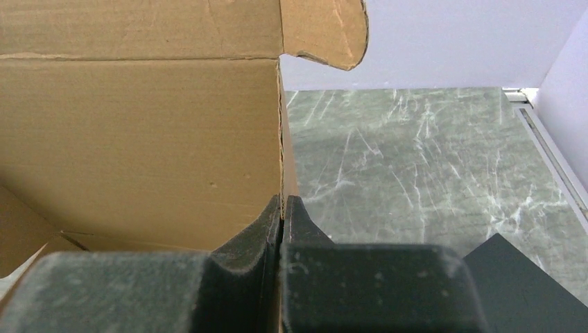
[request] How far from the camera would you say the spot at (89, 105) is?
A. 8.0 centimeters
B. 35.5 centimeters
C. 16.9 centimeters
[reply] C
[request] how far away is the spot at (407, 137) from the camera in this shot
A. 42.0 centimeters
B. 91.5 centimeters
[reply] A
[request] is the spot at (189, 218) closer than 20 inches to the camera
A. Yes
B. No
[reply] A
